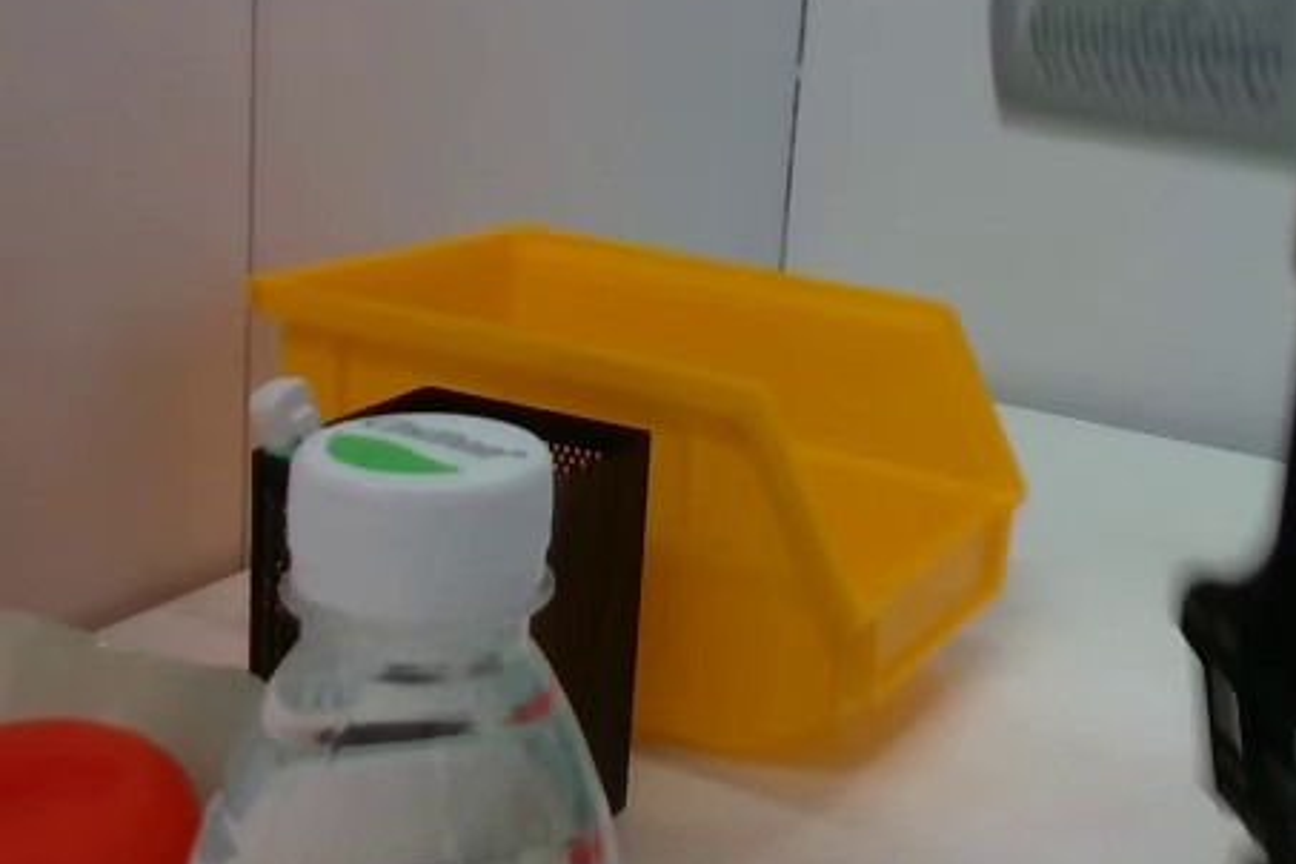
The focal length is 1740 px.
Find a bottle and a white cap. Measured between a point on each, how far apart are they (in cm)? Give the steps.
Bottle: at (410, 816), depth: about 21.8 cm
White cap: at (416, 510), depth: about 20.9 cm
Offset in the image plane: about 3.9 cm
Depth offset = 21.8 - 20.9 = 0.9 cm
Total distance = sqrt(offset in the image plane^2 + depth offset^2) = sqrt(3.9^2 + 0.9^2) = 4.0 cm
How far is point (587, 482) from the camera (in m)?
0.435
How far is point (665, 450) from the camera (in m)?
0.499
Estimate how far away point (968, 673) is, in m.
0.598
